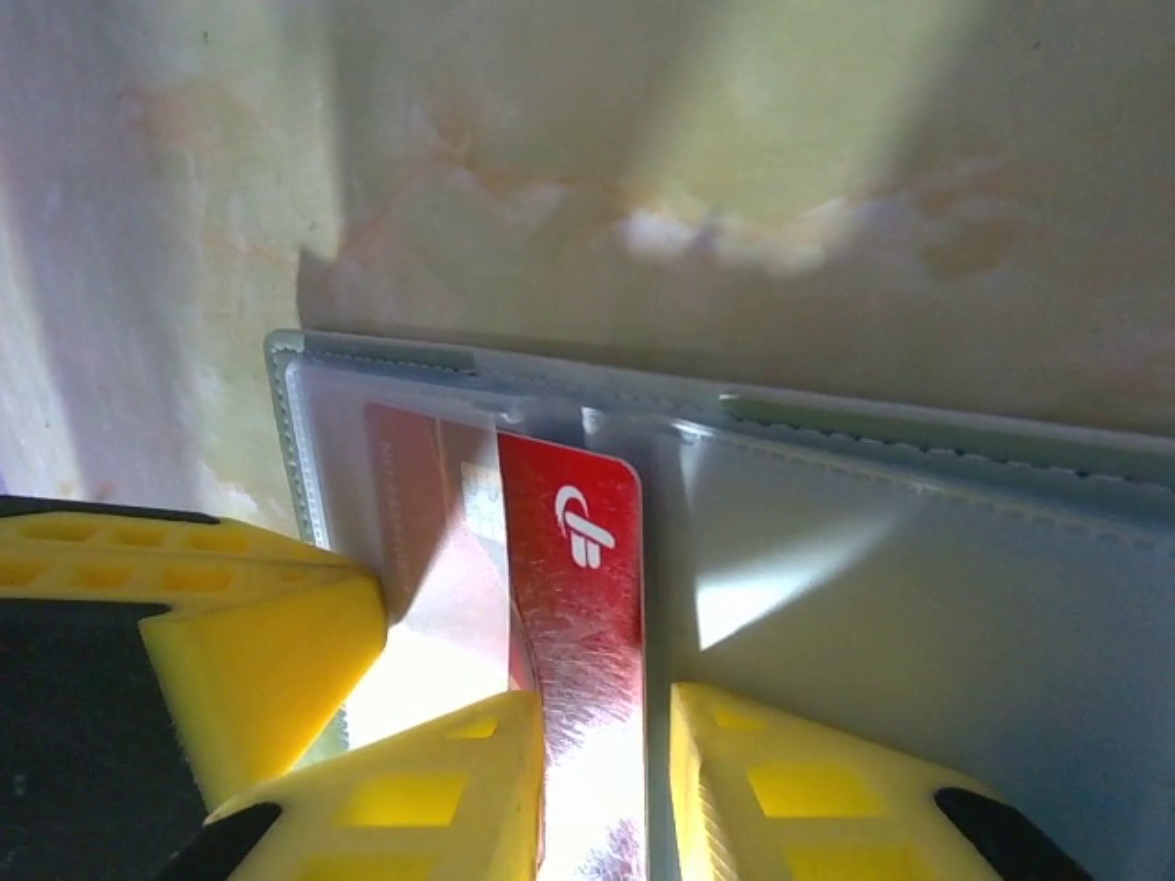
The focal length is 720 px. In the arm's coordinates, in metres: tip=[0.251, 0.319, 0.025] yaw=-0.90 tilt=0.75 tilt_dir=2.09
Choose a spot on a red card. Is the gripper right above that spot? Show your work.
Red card: at (573, 533)
Where the gripper would land: (620, 710)
Error right in the image ≈ -0.006 m
Error up in the image ≈ 0.025 m
Image right, in the arm's axes = (cos(yaw), sin(yaw)) = (cos(-0.90), sin(-0.90)) = (0.622, -0.783)
Image up, in the arm's axes = (-sin(yaw), cos(yaw)) = (0.783, 0.622)
Move = error right × image right + error up × image up = -0.006 × (0.622, -0.783) + 0.025 × (0.783, 0.622) = (0.016, 0.020) m
Target = tip + move = (0.251, 0.319) + (0.016, 0.020) = (0.267, 0.339) m
Distance to move = √(0.016² + 0.020²) = 0.026 m
Lined up (within 0.02 m)? 0.026 ≥ 0.02, so no
